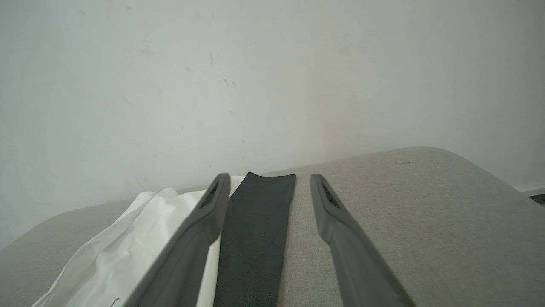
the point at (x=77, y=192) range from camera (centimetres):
72
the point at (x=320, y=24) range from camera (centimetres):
44
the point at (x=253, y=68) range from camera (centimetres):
49
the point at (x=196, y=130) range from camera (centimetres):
58
